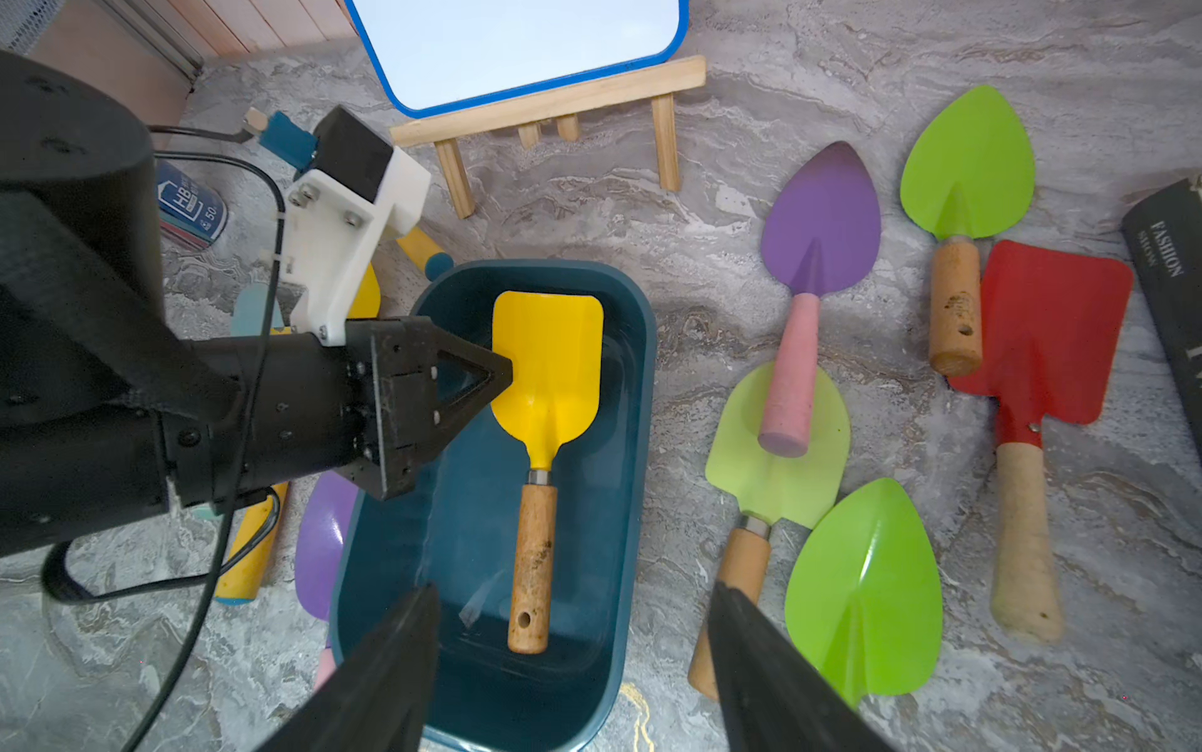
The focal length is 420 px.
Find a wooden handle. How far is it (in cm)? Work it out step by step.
Location: (1028, 615)
Opposite edges: (1006, 443), (1030, 639)
Span in the image = sqrt((1030 - 1006)^2 + (639 - 443)^2) = 197 px
Physical span: about 9.0 cm
Depth = focal length * physical span / span in the image = 420 * 9.0 / 197 = 19.2 cm
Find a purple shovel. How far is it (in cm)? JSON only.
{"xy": [820, 244], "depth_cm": 29.5}
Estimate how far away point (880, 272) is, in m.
0.28
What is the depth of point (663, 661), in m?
0.25
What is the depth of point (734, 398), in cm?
27.5
